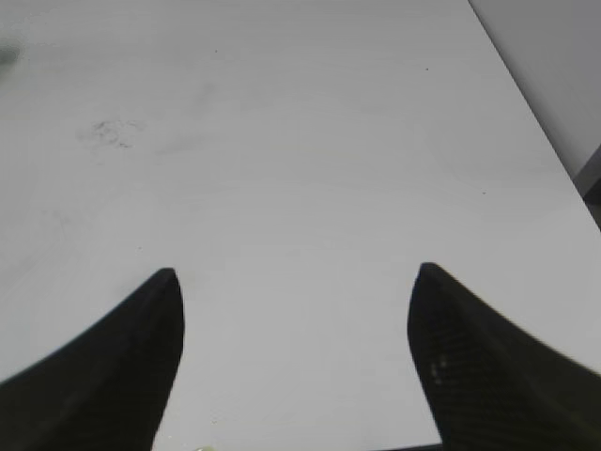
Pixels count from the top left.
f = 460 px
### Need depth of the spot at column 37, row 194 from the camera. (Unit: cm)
41.5 cm

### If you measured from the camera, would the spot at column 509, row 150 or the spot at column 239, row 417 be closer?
The spot at column 239, row 417

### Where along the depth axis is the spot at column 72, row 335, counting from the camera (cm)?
33.8 cm

